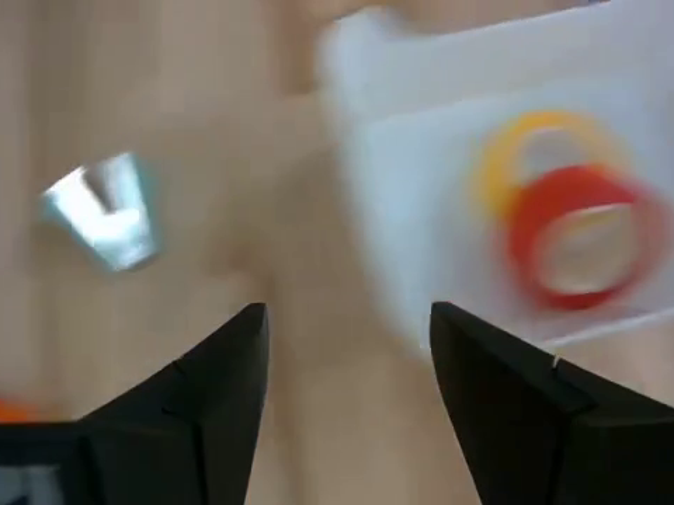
Is it the case that point (457, 432) is closer to the camera than the yellow tape roll @ (542, 146)? Return JSON.
Answer:
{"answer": true}
What is the true 3D distance from the yellow tape roll @ (542, 146) to point (76, 223)? Report lengths in metres. Return JSON.
Answer:
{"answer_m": 0.233}
Measure how far point (51, 417) and point (117, 344) are from each other. Report lengths in metres. Return JSON.
Answer:
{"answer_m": 0.045}
please estimate depth for point (76, 223)
Report lengths in metres. Return JSON.
Answer:
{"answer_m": 0.217}
Calculate the distance from point (457, 432) to point (371, 316). Report lengths in metres. Return JSON.
Answer:
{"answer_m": 0.136}
